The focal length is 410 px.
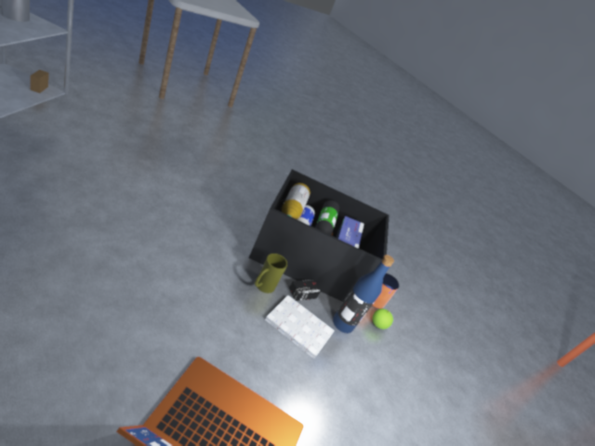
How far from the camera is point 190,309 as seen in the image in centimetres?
114.3

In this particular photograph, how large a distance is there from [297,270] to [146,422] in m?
0.652

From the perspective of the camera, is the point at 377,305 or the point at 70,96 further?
the point at 70,96

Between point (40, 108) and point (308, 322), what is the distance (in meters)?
1.321

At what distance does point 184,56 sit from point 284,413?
2.287m

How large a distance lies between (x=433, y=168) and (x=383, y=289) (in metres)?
1.576

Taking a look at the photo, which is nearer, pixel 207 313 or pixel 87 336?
pixel 87 336

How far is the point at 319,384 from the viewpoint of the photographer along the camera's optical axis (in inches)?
43.98

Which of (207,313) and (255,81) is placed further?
(255,81)

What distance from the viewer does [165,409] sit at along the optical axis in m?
0.905

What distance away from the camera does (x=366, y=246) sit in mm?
1603

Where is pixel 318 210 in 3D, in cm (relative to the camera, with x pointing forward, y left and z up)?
(157.3, -8.0, 4.8)

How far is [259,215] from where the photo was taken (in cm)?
160.2

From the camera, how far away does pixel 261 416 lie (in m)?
0.974

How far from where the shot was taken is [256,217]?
1580 mm

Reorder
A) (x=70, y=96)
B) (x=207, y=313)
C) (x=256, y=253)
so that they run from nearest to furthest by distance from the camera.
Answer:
(x=207, y=313) → (x=256, y=253) → (x=70, y=96)

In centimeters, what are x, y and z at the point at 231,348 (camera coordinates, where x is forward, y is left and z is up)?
(109.9, 17.5, -33.7)

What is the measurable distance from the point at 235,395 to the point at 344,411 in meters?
0.299

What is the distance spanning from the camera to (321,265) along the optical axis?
1340 mm

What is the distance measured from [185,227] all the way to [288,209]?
358mm

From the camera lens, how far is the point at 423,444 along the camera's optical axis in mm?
1096

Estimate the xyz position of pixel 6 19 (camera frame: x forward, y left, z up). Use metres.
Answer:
(1.468, 1.041, 0.726)

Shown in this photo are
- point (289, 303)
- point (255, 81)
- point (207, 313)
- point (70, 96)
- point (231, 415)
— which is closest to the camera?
point (231, 415)
